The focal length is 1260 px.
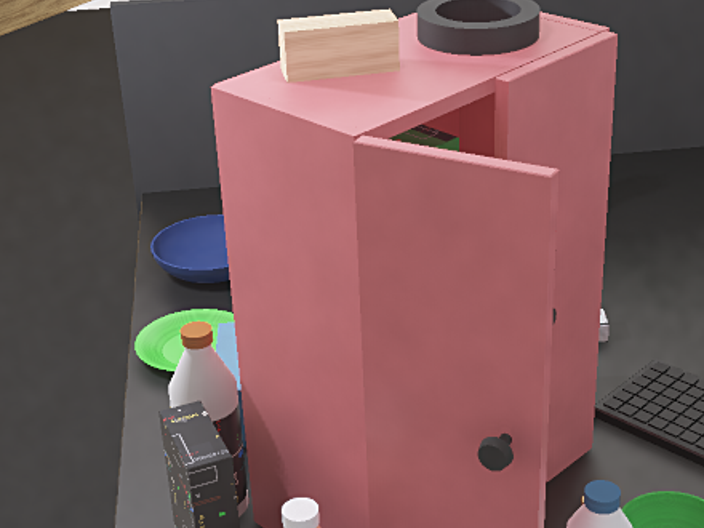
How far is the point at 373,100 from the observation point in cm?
99.9

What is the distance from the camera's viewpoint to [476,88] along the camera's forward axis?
1.022 m

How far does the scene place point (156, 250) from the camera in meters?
1.715

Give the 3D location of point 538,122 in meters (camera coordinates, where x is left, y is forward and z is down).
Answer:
(-0.159, 1.074, -0.121)

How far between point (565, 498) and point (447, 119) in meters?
0.402

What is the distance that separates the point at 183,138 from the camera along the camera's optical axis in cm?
192.5

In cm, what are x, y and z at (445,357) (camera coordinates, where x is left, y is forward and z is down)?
(-7.3, 97.4, 7.3)

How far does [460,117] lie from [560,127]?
204 millimetres

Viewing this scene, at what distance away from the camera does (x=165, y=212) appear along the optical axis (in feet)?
6.222

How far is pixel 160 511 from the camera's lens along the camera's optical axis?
127.8 centimetres

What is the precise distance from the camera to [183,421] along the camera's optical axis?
3.670ft

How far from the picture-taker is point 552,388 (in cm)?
123.5

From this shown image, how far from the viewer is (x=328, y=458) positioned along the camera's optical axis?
111.8cm

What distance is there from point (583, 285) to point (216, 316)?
54.6cm

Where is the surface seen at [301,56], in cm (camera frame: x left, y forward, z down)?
(4.1, 103.4, -17.0)
